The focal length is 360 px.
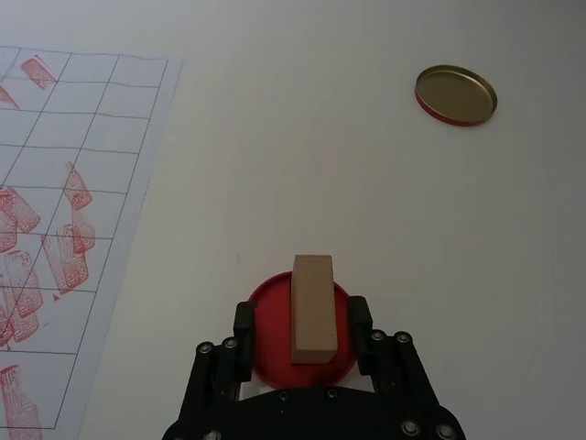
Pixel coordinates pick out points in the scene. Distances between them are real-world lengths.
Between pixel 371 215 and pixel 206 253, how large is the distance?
0.107m

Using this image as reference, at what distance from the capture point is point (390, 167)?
0.836ft

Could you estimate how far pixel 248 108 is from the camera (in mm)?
274

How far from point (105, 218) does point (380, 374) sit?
0.598 feet

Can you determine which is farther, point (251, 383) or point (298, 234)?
point (298, 234)

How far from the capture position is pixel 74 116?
0.851ft

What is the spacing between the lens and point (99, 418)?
0.172m

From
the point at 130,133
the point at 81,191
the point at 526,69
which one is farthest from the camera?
the point at 526,69

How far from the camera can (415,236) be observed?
0.230m

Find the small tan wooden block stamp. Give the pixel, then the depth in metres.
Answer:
(313, 308), 0.164 metres

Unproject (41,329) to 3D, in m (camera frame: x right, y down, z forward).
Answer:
(-0.133, 0.058, 0.190)

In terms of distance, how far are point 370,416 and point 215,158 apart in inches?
7.59

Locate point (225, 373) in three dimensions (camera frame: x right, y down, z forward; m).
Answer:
(-0.024, 0.057, 0.133)

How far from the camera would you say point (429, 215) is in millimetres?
238

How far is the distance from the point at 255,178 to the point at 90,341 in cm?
13.5

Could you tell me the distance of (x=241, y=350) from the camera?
0.147 metres

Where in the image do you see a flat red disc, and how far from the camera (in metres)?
[265,339], 0.179 metres

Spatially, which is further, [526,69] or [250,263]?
[526,69]

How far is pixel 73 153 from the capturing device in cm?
24.4
